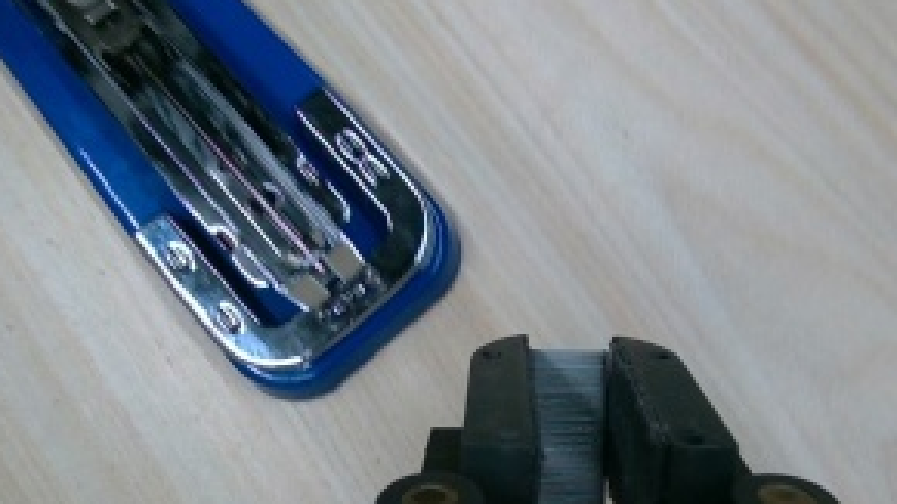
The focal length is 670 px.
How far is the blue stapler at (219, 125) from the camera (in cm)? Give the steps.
Real size: about 5.3 cm
Edges: (115, 210), (300, 59)
Apparent size = sqrt((300 - 115)^2 + (210 - 59)^2) = 239 px
Distance = focal length * real size / apparent size = 670 * 5.3 / 239 = 14.9 cm
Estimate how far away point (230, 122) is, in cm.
14.9
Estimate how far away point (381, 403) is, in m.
0.153
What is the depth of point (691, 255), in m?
0.159
